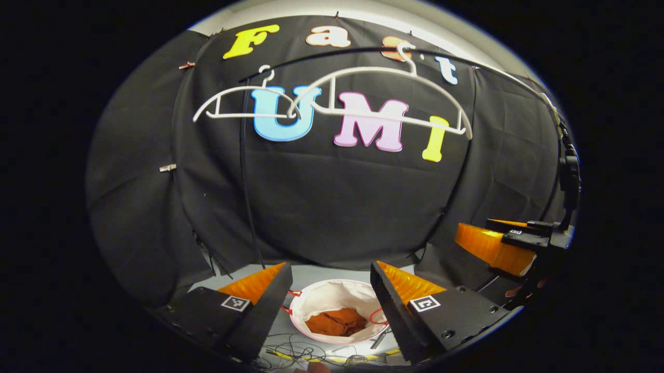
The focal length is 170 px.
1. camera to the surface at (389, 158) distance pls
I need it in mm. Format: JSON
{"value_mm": 776}
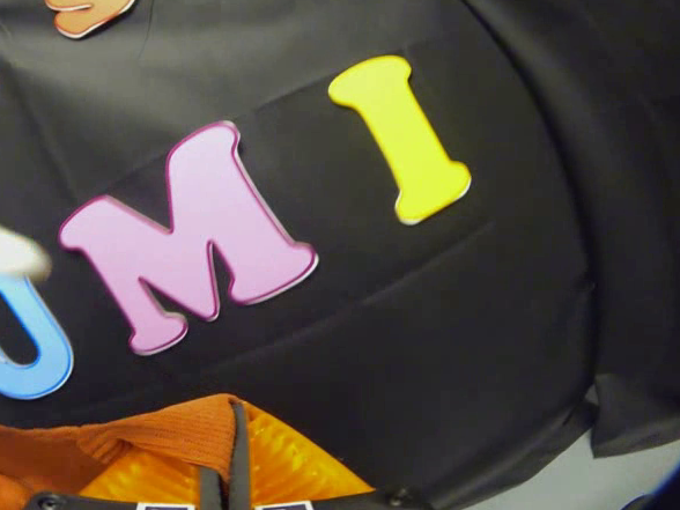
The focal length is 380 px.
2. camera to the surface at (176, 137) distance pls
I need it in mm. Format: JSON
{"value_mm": 525}
